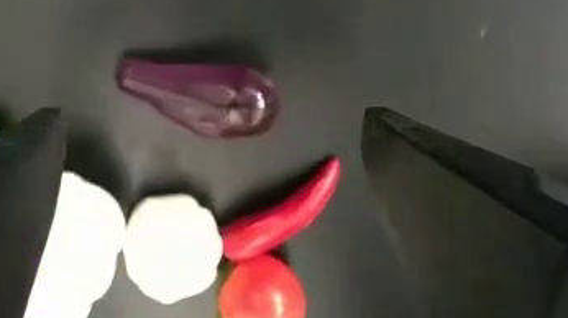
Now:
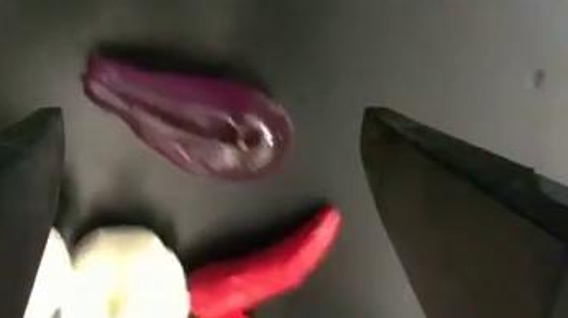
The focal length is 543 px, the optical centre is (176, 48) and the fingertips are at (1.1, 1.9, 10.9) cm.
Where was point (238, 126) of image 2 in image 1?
[238, 96]
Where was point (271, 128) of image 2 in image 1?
[263, 93]
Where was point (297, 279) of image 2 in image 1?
[308, 220]
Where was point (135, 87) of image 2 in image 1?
[155, 79]
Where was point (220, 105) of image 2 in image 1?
[223, 82]
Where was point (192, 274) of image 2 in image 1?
[223, 224]
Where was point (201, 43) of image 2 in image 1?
[211, 38]
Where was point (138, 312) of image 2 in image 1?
[181, 260]
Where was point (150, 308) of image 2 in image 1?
[190, 257]
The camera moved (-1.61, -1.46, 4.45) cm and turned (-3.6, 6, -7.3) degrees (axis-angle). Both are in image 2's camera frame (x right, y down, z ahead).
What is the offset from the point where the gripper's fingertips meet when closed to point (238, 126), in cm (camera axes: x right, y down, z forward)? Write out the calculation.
Same point in image 1: (238, 96)
Lens distortion: small
Corrected for the turn = (238, 96) rotated by (3.6, -6, 7.3) degrees = (177, 65)
Parallax in x = 177 - 238 = -61 px
Pixels from centre = 177 - 176 = 1 px
Depth = (focal length * move right - pixels from centre * move ahead) / parallax = (543 * (-1.61) - 1 * 4.45) / (-61) = (-874.23 - 4.45) / (-61) = -878.68 / (-61) = 14.4 cm
Right of the camera = (x - centre x) * depth / focal length = (238 - 176) * 14.4 / 543 = 1.6 cm
Down from the camera = (y - centre y) * depth / focal length = (126 - 48) * 14.4 / 543 = 2.1 cm
From the fingertips = (right, down, depth) - fingertips = (1.6, 2.1, 14.4) - (1.1, 1.9, 10.9) = (0.5, 0.2, 3.5) cm
Between the fingers? no
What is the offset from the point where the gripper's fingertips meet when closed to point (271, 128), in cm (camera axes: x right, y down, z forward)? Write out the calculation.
Same point in image 1: (263, 93)
Lens distortion: small
Corrected for the turn = (263, 93) rotated by (3.6, -6, 7.3) degrees = (201, 65)
Parallax in x = 201 - 271 = -70 px
Pixels from centre = 201 - 176 = 25 px
Depth = (focal length * move right - pixels from centre * move ahead) / parallax = (543 * (-1.61) - 25 * 4.45) / (-70) = (-874.23 - 111.25) / (-70) = -985.48 / (-70) = 14.1 cm
Right of the camera = (x - centre x) * depth / focal length = (271 - 176) * 14.1 / 543 = 2.5 cm
Down from the camera = (y - centre y) * depth / focal length = (128 - 48) * 14.1 / 543 = 2.1 cm
From the fingertips = (right, down, depth) - fingertips = (2.5, 2.1, 14.1) - (1.1, 1.9, 10.9) = (1.4, 0.2, 3.2) cm
Between the fingers? no
